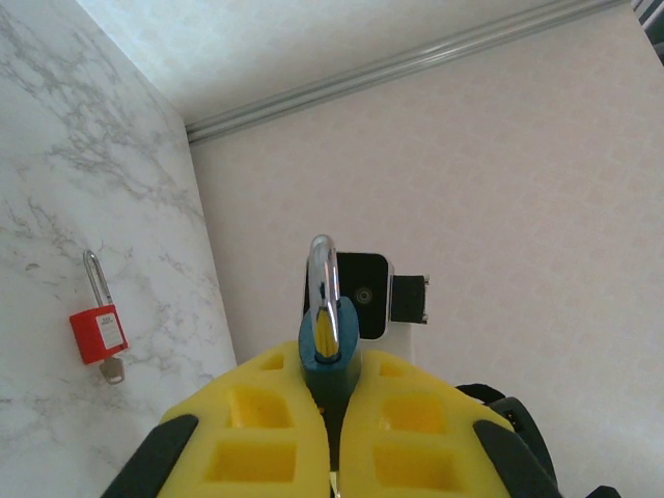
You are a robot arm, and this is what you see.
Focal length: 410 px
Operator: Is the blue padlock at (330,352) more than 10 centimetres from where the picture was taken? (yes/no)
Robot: no
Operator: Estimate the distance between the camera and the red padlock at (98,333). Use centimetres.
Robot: around 35.2 centimetres
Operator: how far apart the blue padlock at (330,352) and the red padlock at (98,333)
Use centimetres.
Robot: around 35.2 centimetres
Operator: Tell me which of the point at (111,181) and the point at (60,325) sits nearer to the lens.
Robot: the point at (60,325)
